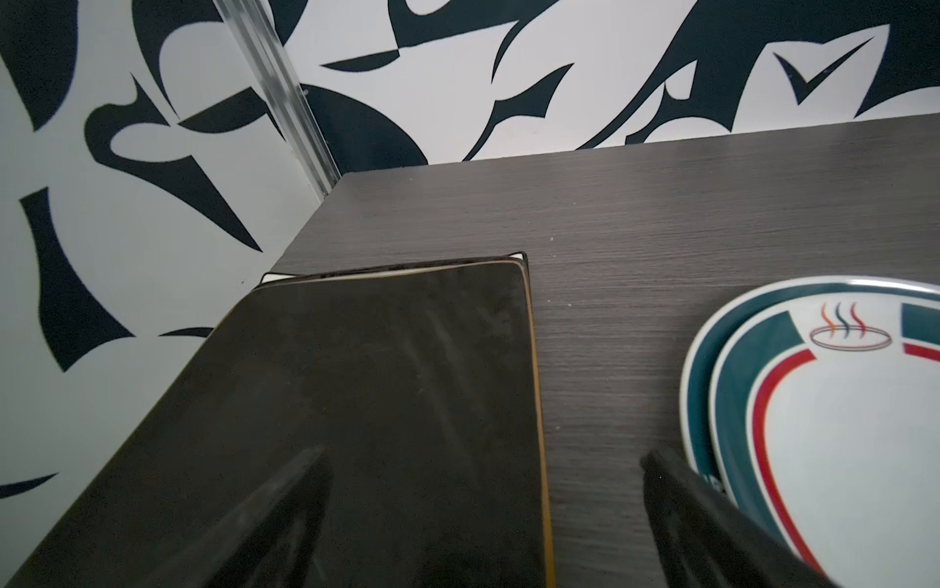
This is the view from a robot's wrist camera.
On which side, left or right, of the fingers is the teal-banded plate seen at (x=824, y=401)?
Right.
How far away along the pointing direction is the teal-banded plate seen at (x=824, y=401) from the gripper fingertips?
Approximately 5.4 centimeters.
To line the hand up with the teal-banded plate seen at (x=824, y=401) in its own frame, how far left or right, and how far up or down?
Right: 16.7 centimeters / down: 3.2 centimeters.
